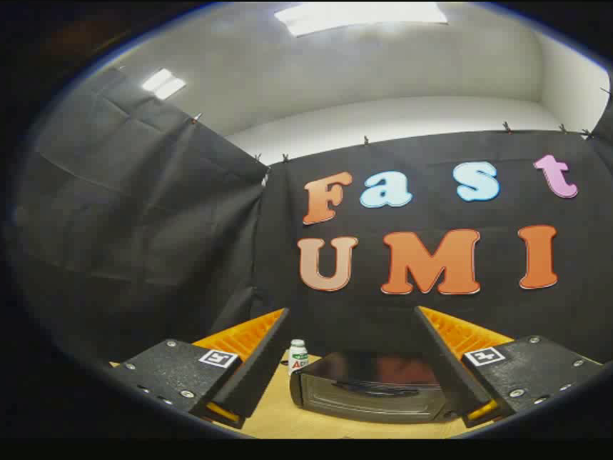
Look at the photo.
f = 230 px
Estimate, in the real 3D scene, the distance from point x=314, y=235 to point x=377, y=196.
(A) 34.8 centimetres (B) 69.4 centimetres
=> (A) 34.8 centimetres
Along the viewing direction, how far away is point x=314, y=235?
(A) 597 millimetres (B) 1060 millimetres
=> (B) 1060 millimetres
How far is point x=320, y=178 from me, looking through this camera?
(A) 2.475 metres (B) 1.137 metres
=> (B) 1.137 metres
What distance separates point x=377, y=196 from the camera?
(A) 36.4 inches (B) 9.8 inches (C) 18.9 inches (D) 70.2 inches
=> (A) 36.4 inches
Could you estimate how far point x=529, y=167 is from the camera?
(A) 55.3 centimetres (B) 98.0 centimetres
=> (A) 55.3 centimetres
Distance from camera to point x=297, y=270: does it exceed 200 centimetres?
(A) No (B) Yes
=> (A) No
